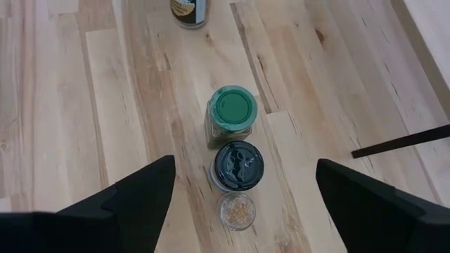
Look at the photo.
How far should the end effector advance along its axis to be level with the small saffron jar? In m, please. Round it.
0.09 m.
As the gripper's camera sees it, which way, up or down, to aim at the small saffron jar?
Down.
